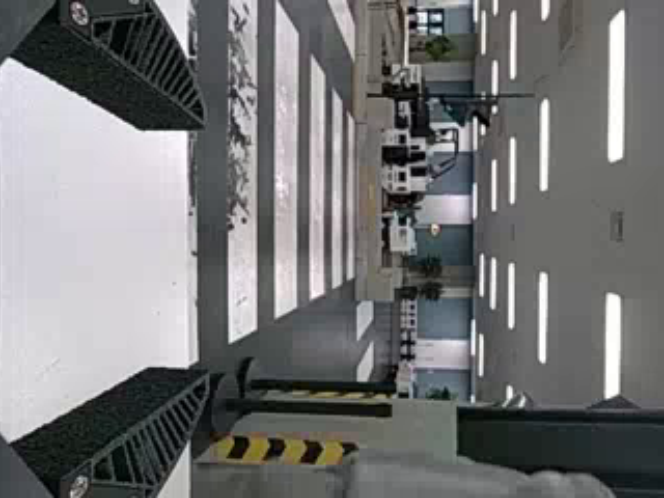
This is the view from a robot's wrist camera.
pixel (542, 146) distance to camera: 597.1 cm
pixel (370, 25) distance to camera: 662.5 cm
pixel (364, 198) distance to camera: 702.0 cm
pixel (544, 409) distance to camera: 144.1 cm
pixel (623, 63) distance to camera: 353.7 cm
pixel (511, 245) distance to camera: 821.6 cm
